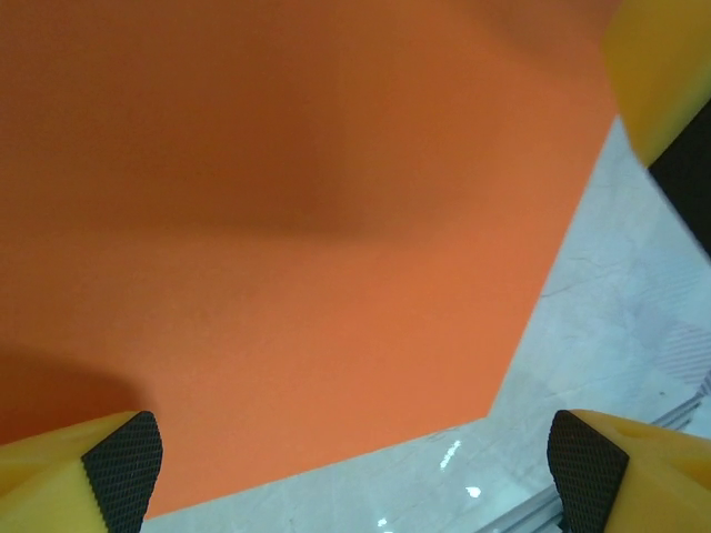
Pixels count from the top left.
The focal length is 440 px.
<question>Which is farther away in this picture, the paper located at 311,222 or pixel 400,475? Reply in plain English.</question>
<answer>Of the paper located at 311,222 and pixel 400,475, the more remote from the camera is pixel 400,475.</answer>
<question>Pixel 463,121 is how far from the camera in millimetres? Reply in plain English.</question>
<answer>The range from the camera to pixel 463,121 is 120 millimeters.</answer>
<question>distance pixel 247,128 and the paper located at 311,222
In millimetres, please. Reply in plain English.</question>
<answer>The distance of pixel 247,128 from the paper located at 311,222 is about 27 millimeters.</answer>
<question>What is the direct line distance between pixel 156,142 and pixel 400,475 in millimetres? Reply in plain English.</question>
<answer>A string stretched from pixel 156,142 to pixel 400,475 would measure 157 millimeters.</answer>
<question>Out of pixel 324,352 and pixel 247,128, which is closer in? Reply in plain English.</question>
<answer>Between pixel 324,352 and pixel 247,128, the lens is nearest to pixel 247,128.</answer>
<question>Range to pixel 508,466 in millimetres? Reply in plain English.</question>
<answer>From the look of it, pixel 508,466 is 249 millimeters from the camera.</answer>
<question>Tell me the distance from the viewpoint to pixel 258,277. In millimetres, please. Reply in plain English.</question>
<answer>In camera coordinates, pixel 258,277 has a depth of 100 millimeters.</answer>
<question>How much is the distance from pixel 508,466 to pixel 324,352 in millimetres? Reply in plain English.</question>
<answer>The real-world distance between pixel 508,466 and pixel 324,352 is approximately 184 millimeters.</answer>
